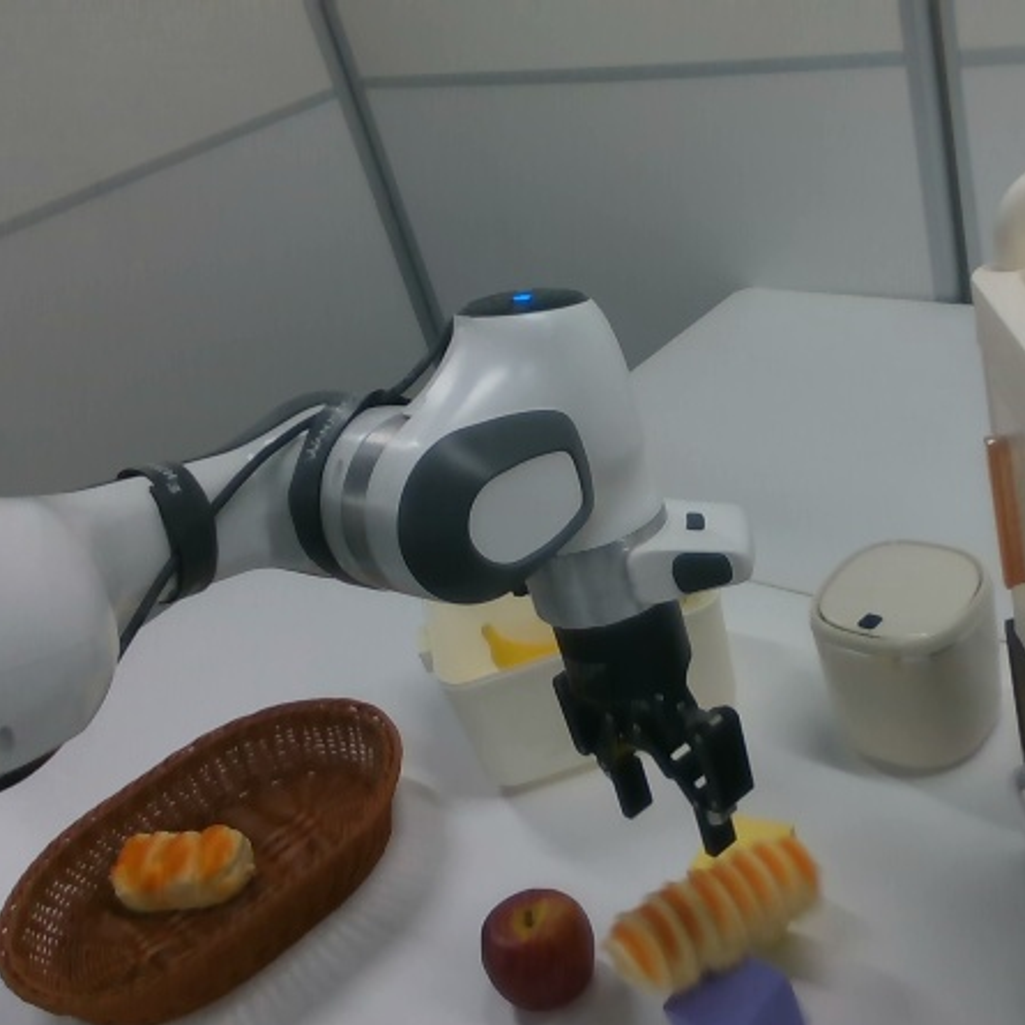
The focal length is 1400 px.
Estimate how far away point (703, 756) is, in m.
0.79
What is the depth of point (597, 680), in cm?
78.8
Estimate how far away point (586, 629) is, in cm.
78.8
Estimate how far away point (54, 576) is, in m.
0.52
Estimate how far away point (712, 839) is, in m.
0.84
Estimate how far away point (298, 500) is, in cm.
70.1
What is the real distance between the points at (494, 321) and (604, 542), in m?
0.13
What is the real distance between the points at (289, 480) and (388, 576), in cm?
8.0
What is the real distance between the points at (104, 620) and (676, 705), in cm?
34.6
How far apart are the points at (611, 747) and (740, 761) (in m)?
0.09
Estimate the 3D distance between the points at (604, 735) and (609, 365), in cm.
24.6
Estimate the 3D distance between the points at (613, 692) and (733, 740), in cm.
7.4
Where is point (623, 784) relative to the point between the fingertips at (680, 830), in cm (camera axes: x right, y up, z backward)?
-3.7, 2.7, -0.9
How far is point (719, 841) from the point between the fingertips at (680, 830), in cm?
4.9
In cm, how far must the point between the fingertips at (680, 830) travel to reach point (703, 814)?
5.4
